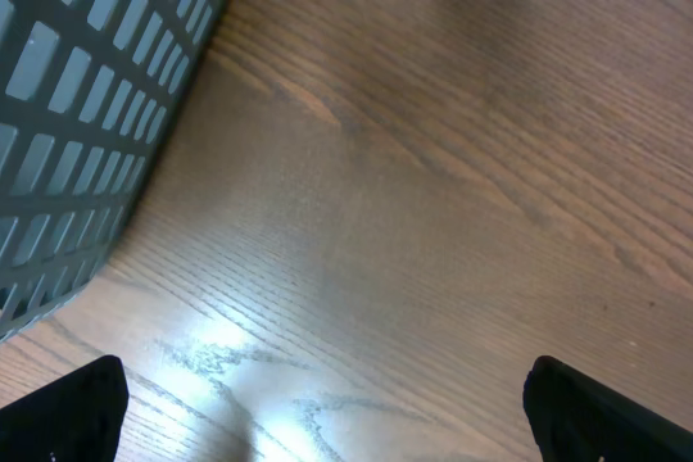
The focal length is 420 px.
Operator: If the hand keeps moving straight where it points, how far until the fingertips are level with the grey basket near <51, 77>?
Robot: The grey basket near <51, 77>: 89 millimetres.
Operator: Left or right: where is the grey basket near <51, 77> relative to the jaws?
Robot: I'd say left.
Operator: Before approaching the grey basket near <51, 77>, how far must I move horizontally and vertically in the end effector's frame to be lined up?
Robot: The gripper should go 98 millimetres to the left and 56 millimetres up.
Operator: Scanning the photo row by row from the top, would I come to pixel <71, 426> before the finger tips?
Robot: No.
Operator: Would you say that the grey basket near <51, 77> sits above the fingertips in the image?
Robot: Yes.
